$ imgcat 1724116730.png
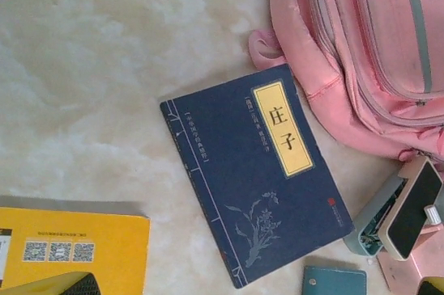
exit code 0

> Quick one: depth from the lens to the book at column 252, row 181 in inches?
~12.0 in
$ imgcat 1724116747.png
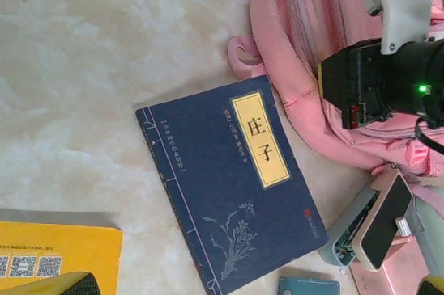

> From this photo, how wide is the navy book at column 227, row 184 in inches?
~5.2 in
